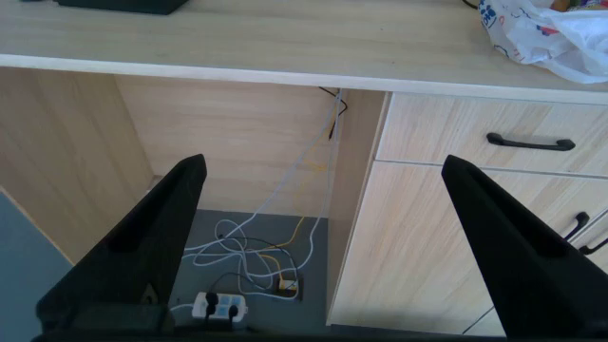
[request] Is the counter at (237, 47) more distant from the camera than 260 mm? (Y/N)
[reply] Y
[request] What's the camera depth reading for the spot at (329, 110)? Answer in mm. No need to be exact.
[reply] 1014
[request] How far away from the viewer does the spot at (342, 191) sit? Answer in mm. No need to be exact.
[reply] 868
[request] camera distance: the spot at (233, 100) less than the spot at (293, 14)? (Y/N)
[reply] N
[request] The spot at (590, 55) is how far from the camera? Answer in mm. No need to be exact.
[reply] 404
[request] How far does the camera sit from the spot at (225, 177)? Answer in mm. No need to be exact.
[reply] 1263
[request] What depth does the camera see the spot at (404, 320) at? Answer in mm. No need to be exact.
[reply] 997
